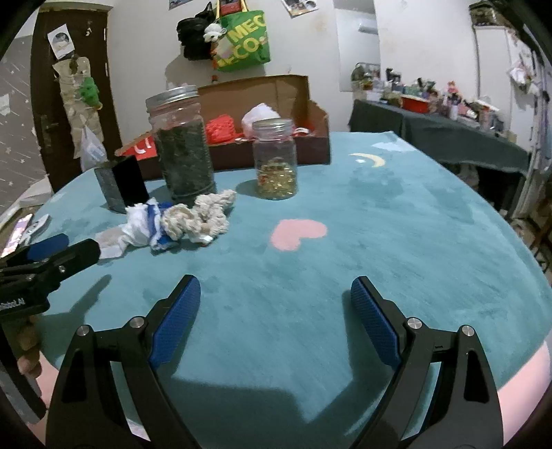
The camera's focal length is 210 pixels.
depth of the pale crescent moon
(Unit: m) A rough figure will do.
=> around 0.29 meters
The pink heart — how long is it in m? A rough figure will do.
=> around 0.04 meters
